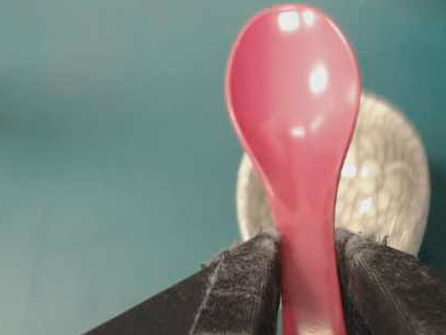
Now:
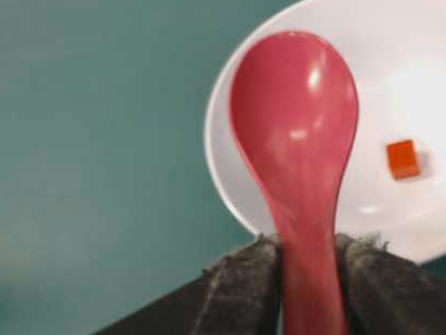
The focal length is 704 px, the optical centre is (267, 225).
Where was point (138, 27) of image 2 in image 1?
out of view
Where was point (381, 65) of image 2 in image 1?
out of view
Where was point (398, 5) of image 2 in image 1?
out of view
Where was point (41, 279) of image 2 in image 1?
[130, 92]
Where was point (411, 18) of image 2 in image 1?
out of view
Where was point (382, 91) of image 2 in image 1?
out of view
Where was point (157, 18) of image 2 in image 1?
out of view
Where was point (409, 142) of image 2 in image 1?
out of view
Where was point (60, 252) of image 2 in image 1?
[157, 65]
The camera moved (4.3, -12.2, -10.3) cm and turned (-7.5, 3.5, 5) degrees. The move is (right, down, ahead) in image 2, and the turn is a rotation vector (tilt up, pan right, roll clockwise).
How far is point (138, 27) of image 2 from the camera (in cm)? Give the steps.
Match in image 1: out of view, so can't triangulate
Estimated depth ~ 46.1 cm
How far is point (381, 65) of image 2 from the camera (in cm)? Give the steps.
Match in image 1: out of view, so can't triangulate
Estimated depth ~ 38.4 cm
